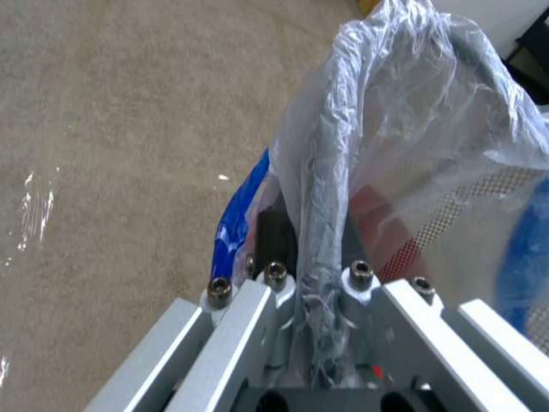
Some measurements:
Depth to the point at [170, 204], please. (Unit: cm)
Roughly 52.5 centimeters from the viewpoint.
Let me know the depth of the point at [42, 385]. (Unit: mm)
Roughly 347 millimeters.
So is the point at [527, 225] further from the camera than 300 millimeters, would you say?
No.
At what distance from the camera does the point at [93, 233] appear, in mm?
The point at [93, 233] sits about 448 millimeters away.
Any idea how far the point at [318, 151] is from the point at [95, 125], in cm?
Estimated: 57.1 centimeters.
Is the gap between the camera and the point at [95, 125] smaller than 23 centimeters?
No.
